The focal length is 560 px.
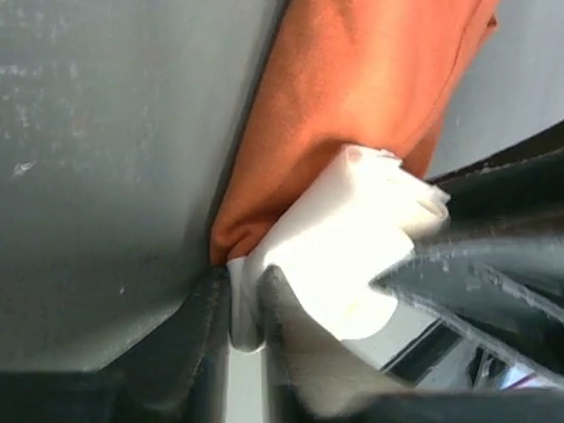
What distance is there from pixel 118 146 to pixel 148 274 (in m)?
0.034

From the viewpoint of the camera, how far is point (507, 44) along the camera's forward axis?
273 mm

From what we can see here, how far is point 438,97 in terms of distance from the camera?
0.186 meters

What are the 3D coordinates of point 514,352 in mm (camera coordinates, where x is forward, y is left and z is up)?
(186, -76, -46)

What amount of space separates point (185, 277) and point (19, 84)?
6.7 cm

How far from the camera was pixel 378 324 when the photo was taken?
18.2cm

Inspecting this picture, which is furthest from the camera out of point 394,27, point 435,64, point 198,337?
point 435,64

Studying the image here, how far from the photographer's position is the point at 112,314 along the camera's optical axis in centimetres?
12.6

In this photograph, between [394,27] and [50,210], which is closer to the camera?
[50,210]

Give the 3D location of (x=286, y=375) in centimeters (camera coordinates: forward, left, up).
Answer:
(7.8, -0.1, -2.3)

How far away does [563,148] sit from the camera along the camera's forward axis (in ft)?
0.593

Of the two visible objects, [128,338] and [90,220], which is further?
[128,338]

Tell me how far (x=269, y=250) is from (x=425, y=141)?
81mm

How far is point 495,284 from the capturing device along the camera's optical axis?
176mm

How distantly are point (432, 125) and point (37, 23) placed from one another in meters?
0.137

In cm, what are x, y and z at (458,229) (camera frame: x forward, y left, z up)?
(17.2, -5.3, -0.5)

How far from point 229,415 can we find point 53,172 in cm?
11.3

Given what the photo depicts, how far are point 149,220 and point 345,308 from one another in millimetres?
70

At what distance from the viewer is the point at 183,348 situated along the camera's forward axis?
8.8cm

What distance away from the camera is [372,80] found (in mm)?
145

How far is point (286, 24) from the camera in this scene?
0.134 metres

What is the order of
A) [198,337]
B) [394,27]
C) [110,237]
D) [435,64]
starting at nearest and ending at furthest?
[198,337], [110,237], [394,27], [435,64]

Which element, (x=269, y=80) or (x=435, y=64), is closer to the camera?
(x=269, y=80)
